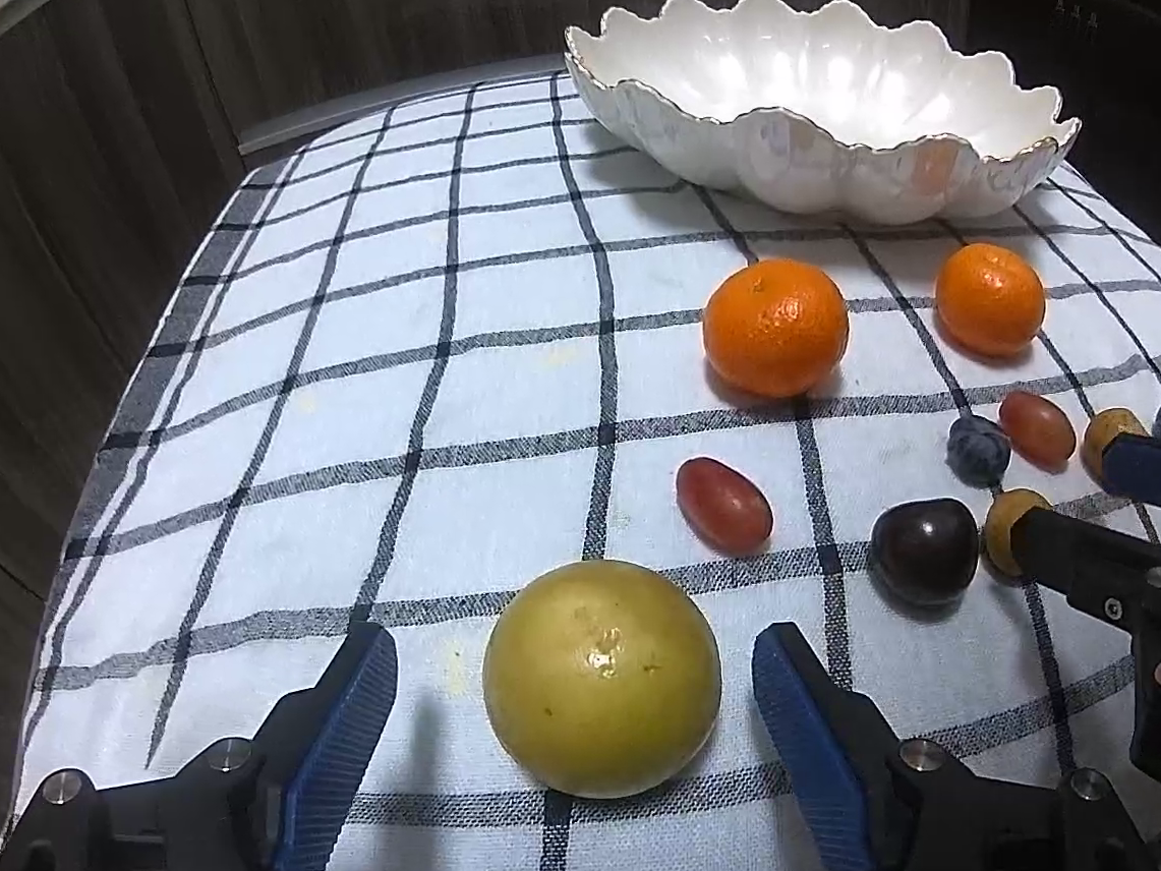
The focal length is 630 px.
deeper object, the large yellow-green fruit vs the checked cloth ... the checked cloth
breadth of the large yellow-green fruit ... 0.043 m
